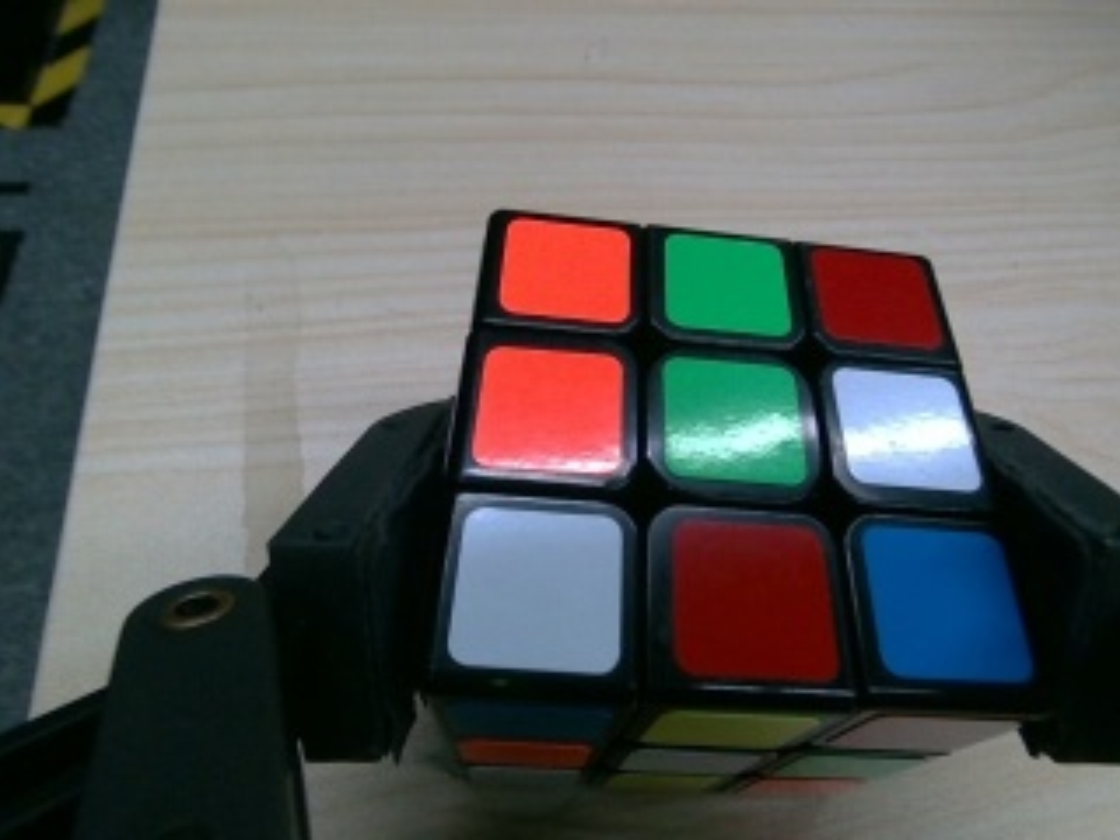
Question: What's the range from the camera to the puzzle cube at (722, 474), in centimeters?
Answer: 7.7

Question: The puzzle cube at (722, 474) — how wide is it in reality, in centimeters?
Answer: 5.5

